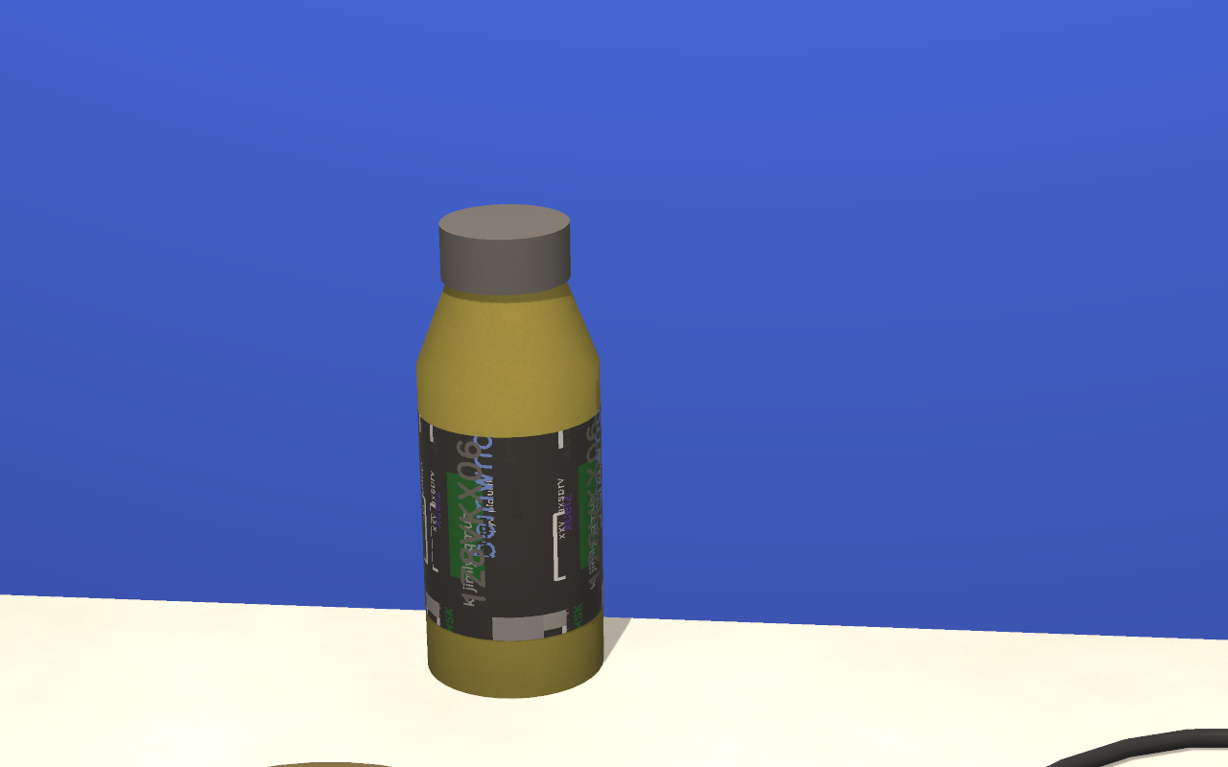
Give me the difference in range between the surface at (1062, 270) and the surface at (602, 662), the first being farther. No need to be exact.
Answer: approximately 10in
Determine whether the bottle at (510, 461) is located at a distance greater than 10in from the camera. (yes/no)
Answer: yes
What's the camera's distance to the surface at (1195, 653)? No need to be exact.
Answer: approximately 24in
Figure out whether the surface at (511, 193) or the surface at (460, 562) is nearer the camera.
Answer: the surface at (460, 562)
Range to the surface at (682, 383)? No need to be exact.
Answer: approximately 35in
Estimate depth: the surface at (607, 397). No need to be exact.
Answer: approximately 35in
